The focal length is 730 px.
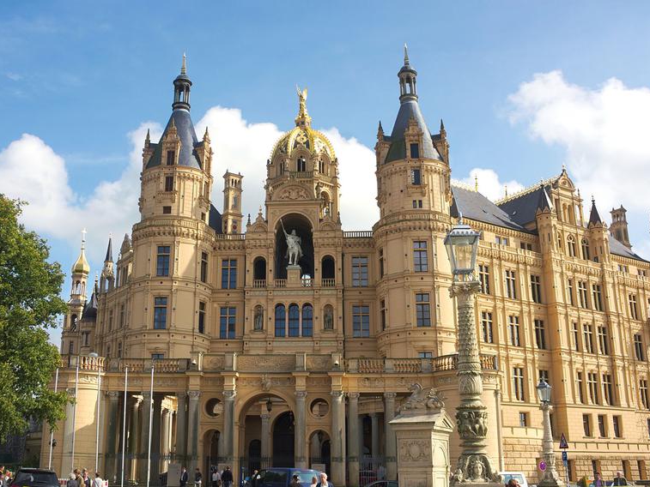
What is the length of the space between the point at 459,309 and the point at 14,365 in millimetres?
19262

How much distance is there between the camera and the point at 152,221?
2218 inches

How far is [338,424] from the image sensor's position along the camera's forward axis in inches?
1680

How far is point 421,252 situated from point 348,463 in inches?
723

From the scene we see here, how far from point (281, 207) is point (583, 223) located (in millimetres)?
29434

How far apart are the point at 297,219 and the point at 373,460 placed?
77.4 feet

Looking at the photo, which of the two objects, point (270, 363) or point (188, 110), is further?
point (188, 110)

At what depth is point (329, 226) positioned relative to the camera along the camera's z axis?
59781mm

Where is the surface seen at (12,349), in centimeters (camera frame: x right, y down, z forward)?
(-1303, 442, 3048)

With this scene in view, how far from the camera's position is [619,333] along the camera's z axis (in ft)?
217

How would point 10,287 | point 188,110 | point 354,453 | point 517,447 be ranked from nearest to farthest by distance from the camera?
point 10,287, point 354,453, point 517,447, point 188,110

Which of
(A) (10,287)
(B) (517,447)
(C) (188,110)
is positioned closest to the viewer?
(A) (10,287)

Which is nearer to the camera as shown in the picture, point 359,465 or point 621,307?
point 359,465

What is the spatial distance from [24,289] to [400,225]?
30.4 metres

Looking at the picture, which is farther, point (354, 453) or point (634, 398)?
point (634, 398)

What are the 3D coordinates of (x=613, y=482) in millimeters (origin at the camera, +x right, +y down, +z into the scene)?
(20480, 16974, 51343)

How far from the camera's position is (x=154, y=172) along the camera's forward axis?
58017 mm

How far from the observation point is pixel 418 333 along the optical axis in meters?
53.0

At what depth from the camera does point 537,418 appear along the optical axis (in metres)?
58.4

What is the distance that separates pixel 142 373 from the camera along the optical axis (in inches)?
1722

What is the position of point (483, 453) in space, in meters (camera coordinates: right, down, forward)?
(4.51, 5.97, 20.60)

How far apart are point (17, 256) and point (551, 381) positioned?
45.1m

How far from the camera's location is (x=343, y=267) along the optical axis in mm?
59080
